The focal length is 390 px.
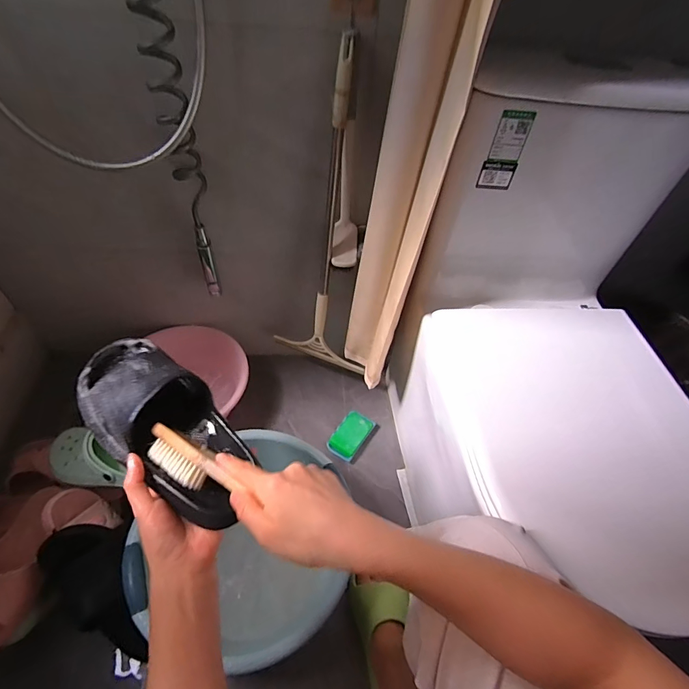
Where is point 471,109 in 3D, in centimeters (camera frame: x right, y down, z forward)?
(16.9, -31.4, 52.2)

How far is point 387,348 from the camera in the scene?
761 millimetres

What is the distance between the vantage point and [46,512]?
671 mm

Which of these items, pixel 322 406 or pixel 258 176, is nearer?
pixel 258 176

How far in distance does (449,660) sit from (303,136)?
75.8 centimetres

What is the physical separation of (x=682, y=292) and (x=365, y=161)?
886mm

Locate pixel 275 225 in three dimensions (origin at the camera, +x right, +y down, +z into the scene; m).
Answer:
(-0.147, -0.254, 0.834)

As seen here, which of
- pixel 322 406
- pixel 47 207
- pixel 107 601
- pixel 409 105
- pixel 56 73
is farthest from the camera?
pixel 322 406

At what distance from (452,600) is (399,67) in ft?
1.880

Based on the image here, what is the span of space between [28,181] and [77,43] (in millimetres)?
289

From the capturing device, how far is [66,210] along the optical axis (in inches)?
30.99

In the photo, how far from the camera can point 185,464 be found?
0.397 metres

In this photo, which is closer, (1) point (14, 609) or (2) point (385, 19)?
(2) point (385, 19)

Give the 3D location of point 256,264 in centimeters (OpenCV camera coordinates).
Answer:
(-20.2, -18.3, 89.6)

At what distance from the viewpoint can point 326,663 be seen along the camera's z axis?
679 millimetres

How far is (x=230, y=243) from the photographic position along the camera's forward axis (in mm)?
850

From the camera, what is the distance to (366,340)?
83.3 cm

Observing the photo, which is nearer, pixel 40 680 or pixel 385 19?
pixel 385 19

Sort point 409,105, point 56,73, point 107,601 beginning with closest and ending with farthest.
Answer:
1. point 409,105
2. point 56,73
3. point 107,601

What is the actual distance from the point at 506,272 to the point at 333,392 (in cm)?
52.6

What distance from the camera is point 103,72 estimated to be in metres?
0.598

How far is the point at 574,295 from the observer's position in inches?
30.63

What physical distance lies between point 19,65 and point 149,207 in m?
0.260
